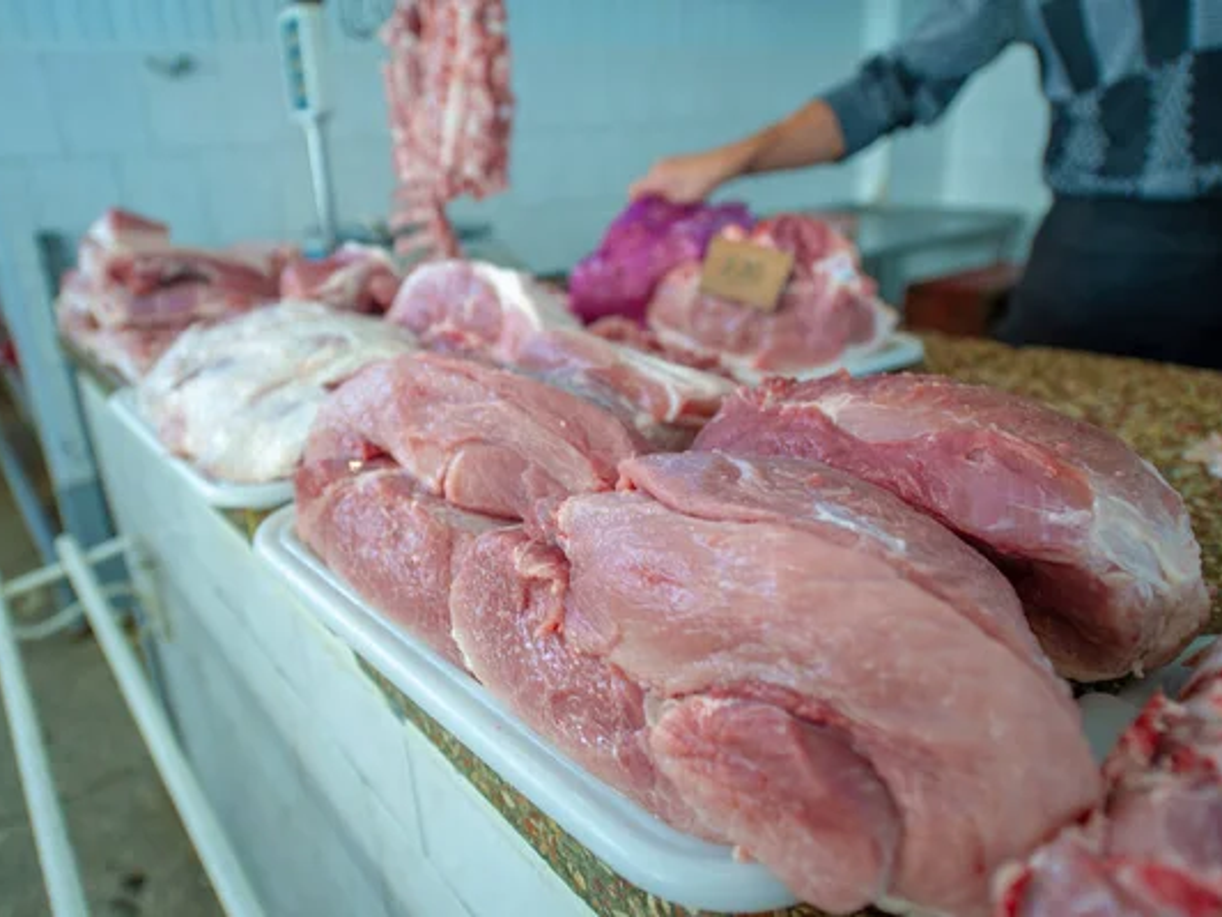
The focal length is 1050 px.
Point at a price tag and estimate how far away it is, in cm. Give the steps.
Pixel: (745, 272)
Opposite edges: (704, 265), (786, 279)
Apparent span = √((786 - 704)² + (279 - 265)²) = 83 px
True span ≈ 9.2 cm
Distance = focal length × true span / apparent span = 1050 × 9.2 / 83 = 116.4 cm
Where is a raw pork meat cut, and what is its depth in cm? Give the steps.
Pixel: (1009, 499)
Opposite edges: (775, 380), (1207, 610)
Apparent span = √((1207 - 775)² + (610 - 380)²) = 489 px
True span ≈ 25.1 cm
Distance = focal length × true span / apparent span = 1050 × 25.1 / 489 = 53.9 cm
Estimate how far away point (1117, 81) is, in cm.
123.8
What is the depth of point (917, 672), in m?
0.462
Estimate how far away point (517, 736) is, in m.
0.551
